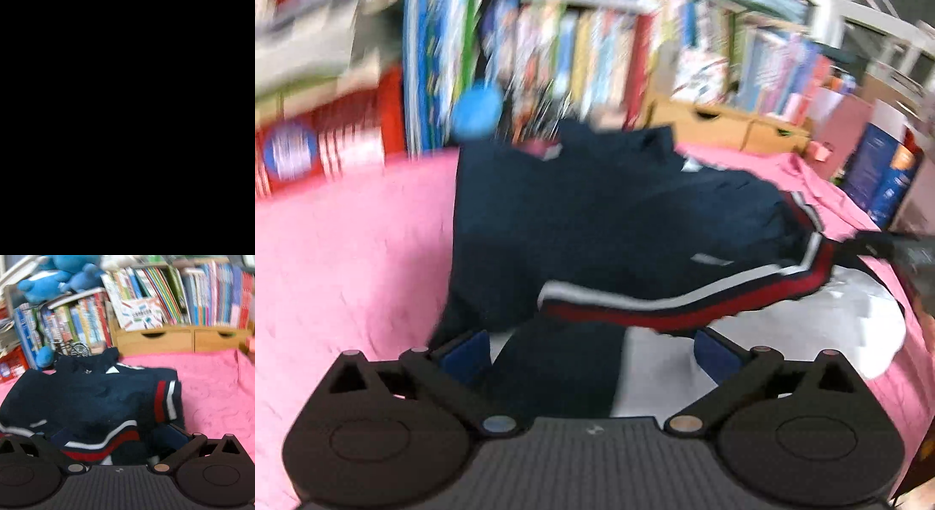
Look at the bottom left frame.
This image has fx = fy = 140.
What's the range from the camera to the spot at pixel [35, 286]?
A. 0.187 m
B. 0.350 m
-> B. 0.350 m
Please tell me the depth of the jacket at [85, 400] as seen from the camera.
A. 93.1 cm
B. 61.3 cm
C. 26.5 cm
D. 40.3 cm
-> C. 26.5 cm
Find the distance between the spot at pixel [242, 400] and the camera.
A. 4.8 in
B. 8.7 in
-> B. 8.7 in
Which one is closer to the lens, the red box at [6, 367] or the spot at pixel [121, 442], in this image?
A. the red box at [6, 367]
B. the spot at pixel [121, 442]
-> B. the spot at pixel [121, 442]
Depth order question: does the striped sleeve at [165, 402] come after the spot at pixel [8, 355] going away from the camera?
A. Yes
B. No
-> B. No
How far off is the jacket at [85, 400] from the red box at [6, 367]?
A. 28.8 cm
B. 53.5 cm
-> B. 53.5 cm
